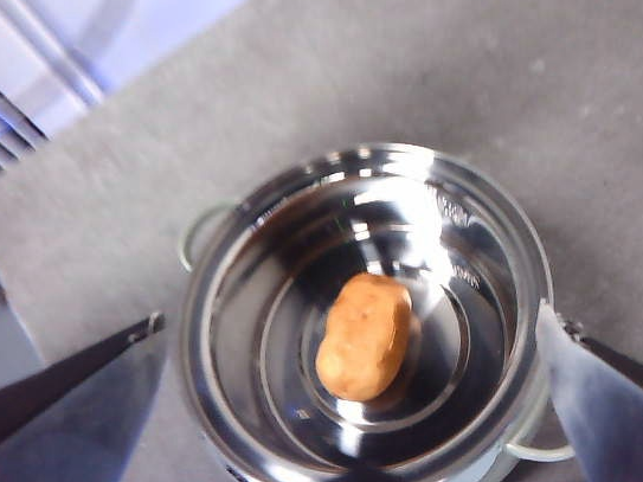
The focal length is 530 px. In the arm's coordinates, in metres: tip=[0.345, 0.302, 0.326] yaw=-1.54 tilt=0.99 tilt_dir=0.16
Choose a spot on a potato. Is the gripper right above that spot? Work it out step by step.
Potato: pixel (366, 335)
Where the gripper would land: (417, 470)
Gap right in the picture ≈ -0.031 m
Gap up in the picture ≈ 0.087 m
Picture right, in the arm's axes = (cos(yaw), sin(yaw)) = (cos(-1.54), sin(-1.54)) = (0.031, -1.000)
Picture up, in the arm's axes = (-sin(yaw), cos(yaw)) = (1.000, 0.031)
Move = gap right × picture right + gap up × picture up = -0.031 × (0.031, -1.000) + 0.087 × (1.000, 0.031) = (0.086, 0.034) m
New position = tip + move = (0.345, 0.302) + (0.086, 0.034) = (0.431, 0.336) m
Length of the move = √(0.086² + 0.034²) = 0.092 m
Lined up (within 0.02 m)? 0.092 ≥ 0.02, so no
